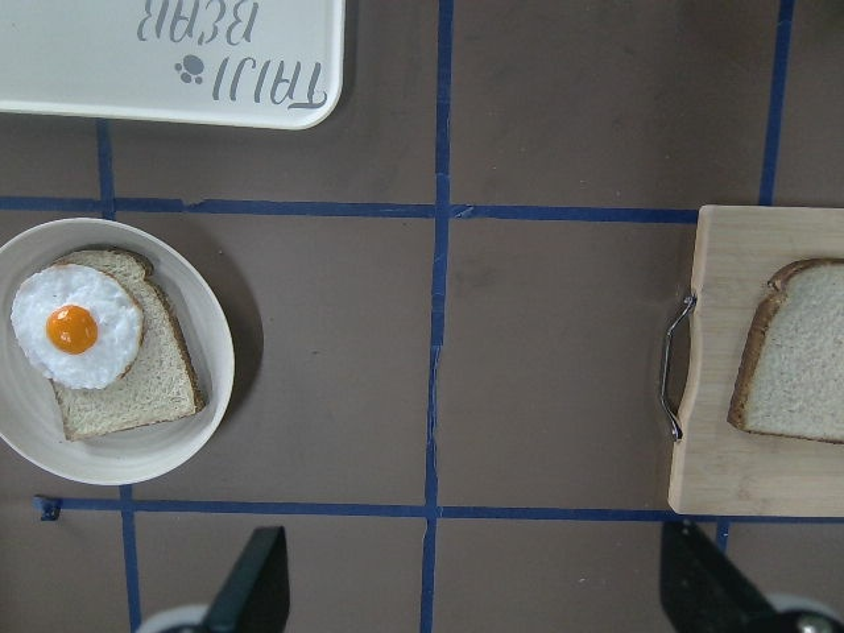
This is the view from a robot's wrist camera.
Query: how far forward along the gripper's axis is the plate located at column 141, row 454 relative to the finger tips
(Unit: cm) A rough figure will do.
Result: 30 centimeters.
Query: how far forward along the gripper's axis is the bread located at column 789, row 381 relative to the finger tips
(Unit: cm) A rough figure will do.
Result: 29 centimeters.
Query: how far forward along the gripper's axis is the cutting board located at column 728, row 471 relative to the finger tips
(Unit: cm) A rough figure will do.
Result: 30 centimeters.
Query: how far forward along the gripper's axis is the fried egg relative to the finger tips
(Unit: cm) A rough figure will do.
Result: 27 centimeters.
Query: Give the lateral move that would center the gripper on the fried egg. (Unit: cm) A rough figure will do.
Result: 26 centimeters left.
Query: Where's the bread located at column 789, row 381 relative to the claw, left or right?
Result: Right.
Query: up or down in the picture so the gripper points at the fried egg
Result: Up.
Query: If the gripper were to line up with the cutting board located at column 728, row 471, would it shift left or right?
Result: Right.
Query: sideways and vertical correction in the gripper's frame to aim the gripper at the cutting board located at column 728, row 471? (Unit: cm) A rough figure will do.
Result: 22 centimeters right, then 10 centimeters down.
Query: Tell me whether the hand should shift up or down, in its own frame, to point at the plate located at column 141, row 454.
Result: Down.
